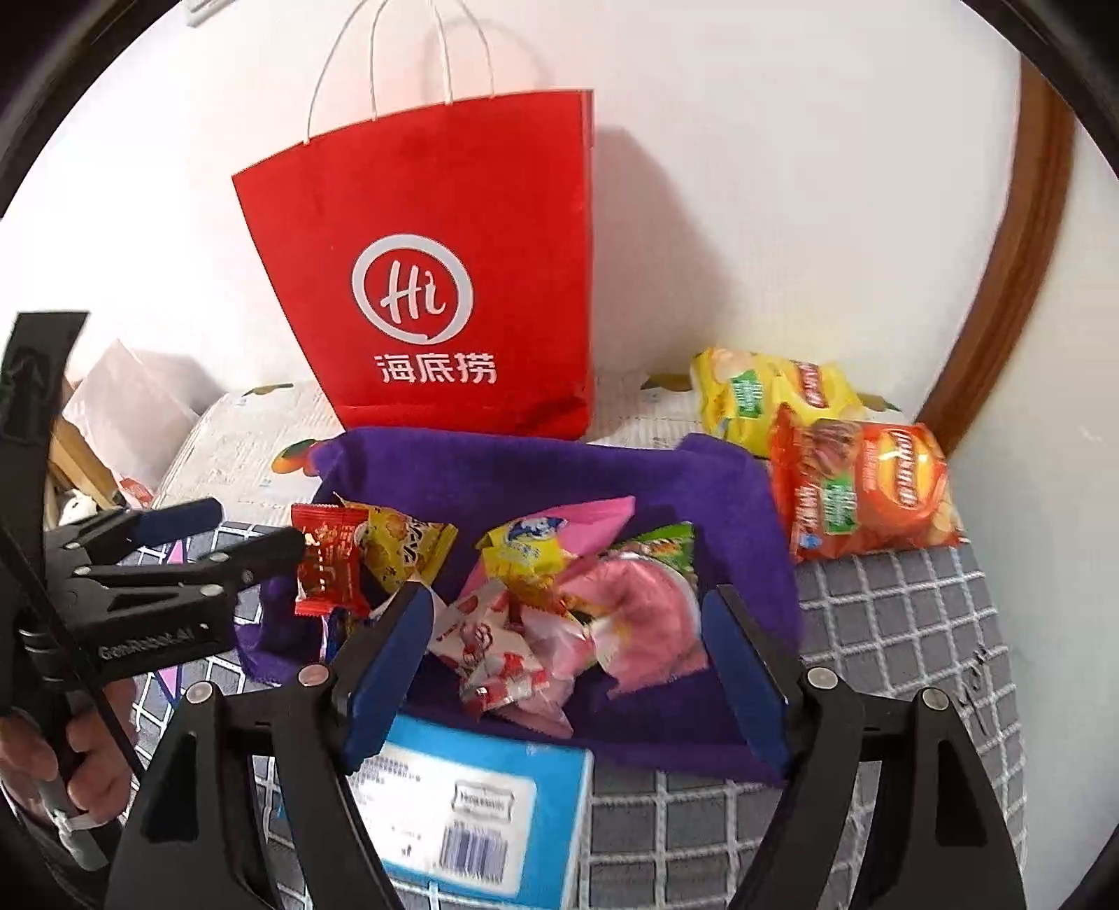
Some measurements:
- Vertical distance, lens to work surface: 10.4 in
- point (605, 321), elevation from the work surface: 2.1 in
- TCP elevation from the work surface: 5.6 in
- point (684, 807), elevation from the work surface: 0.0 in
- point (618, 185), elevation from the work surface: 7.4 in
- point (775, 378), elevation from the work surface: 2.2 in
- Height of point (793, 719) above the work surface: 7.7 in
